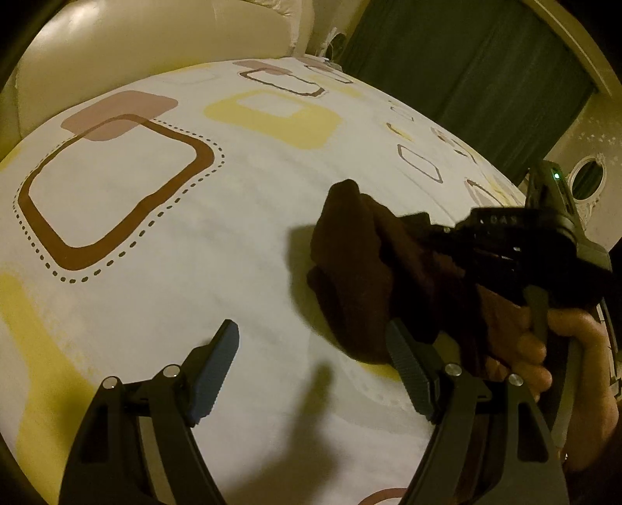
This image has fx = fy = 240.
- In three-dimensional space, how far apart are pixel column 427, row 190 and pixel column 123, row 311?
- 16.4 inches
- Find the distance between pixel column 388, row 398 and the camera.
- 5.4 inches
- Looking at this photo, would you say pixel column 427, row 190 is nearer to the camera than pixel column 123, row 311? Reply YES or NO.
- NO
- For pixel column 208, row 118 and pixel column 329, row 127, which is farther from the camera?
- pixel column 329, row 127
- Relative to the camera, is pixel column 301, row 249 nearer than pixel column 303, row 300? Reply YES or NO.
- NO
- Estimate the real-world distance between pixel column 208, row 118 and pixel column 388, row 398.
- 15.3 inches
